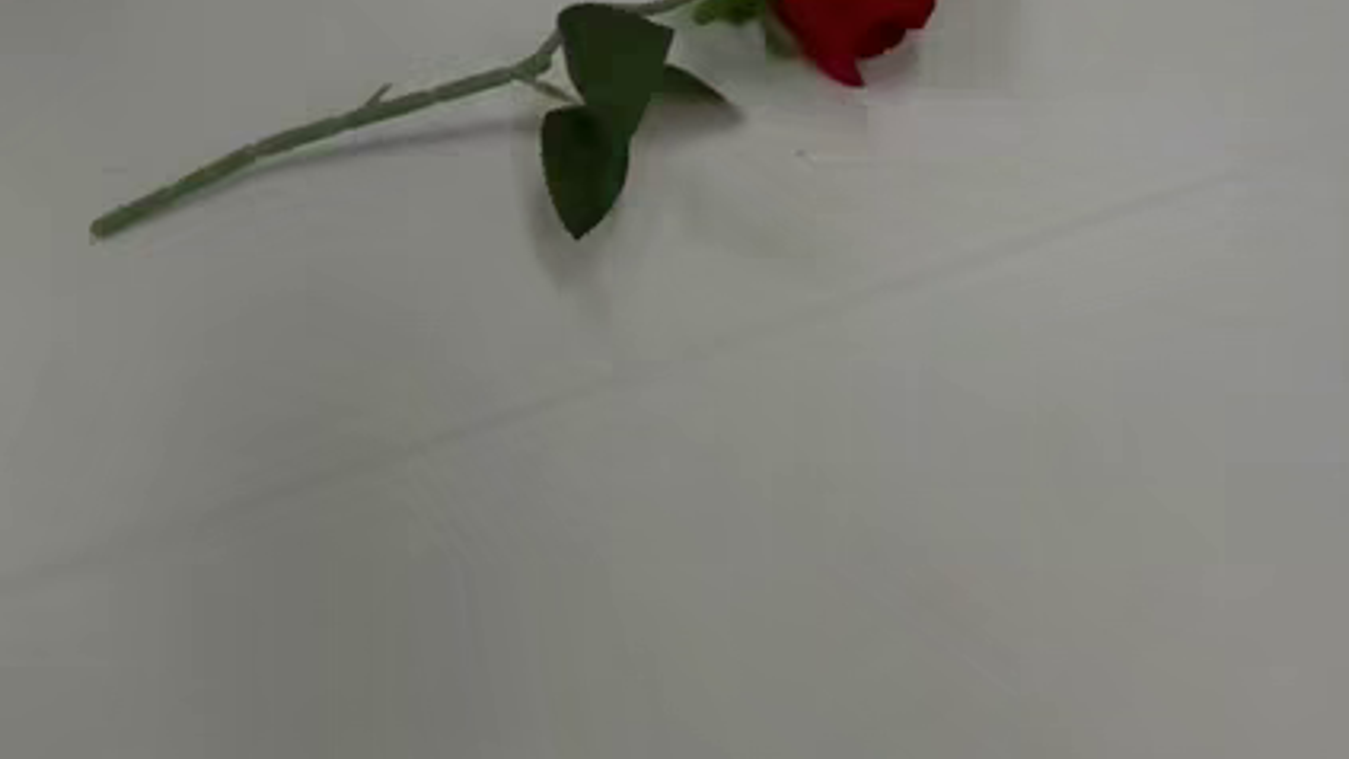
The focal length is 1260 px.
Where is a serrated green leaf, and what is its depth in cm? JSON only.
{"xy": [582, 164], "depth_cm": 40.6}
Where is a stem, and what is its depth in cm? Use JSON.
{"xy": [527, 71], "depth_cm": 45.2}
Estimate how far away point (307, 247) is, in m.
0.431
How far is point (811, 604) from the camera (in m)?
0.374
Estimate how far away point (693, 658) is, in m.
0.370
